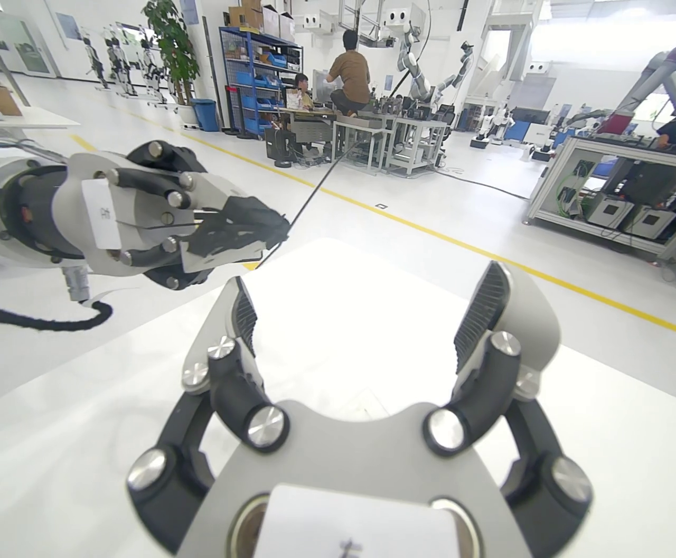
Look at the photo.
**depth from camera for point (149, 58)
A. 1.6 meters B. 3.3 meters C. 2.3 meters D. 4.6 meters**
D

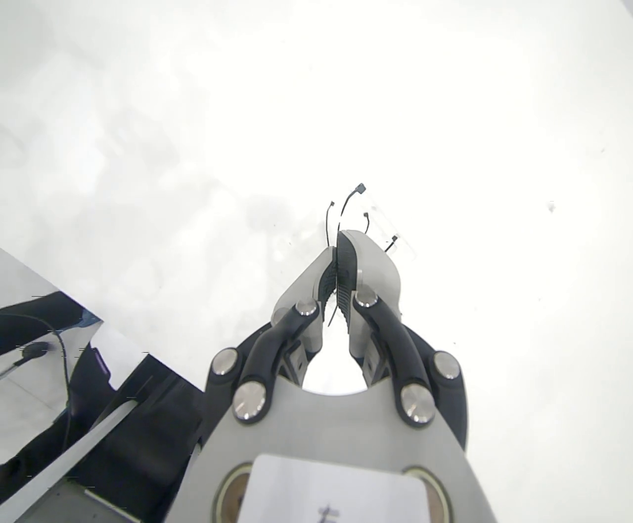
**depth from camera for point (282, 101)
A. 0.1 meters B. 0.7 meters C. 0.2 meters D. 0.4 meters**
C

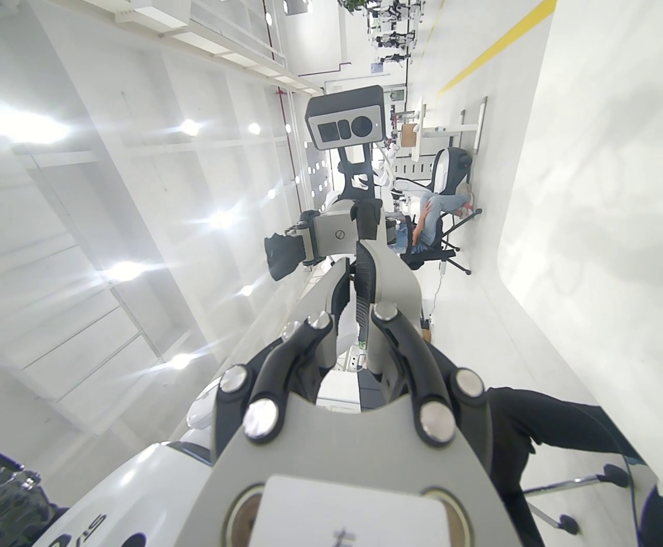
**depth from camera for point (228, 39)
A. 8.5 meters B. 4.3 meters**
B

